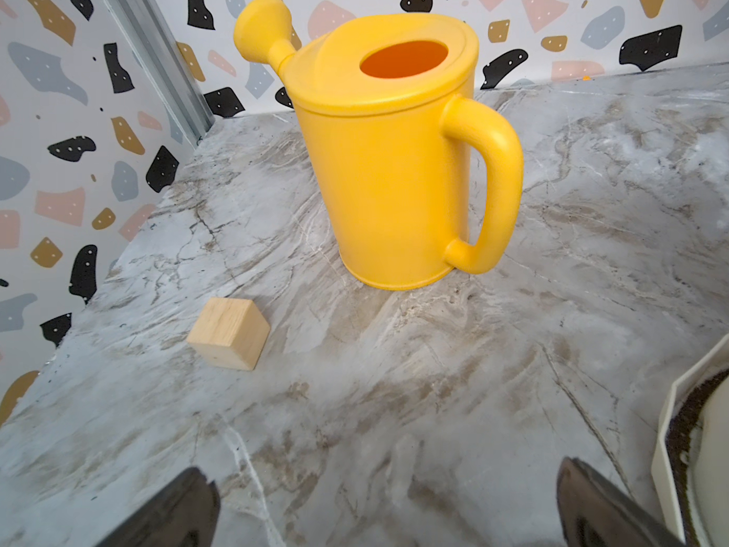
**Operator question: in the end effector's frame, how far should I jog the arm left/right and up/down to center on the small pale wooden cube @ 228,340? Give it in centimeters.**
Go 8.8 cm left and 2.7 cm down.

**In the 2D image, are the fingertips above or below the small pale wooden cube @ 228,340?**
In the 2D image, the fingertips are below the small pale wooden cube @ 228,340.

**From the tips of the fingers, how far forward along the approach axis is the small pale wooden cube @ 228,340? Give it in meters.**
Around 0.099 m to go.

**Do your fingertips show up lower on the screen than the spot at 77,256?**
Yes.

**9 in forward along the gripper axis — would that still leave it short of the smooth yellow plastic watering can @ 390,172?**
no

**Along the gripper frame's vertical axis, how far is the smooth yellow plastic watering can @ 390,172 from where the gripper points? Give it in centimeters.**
It's 5.5 cm up in the gripper's frame.

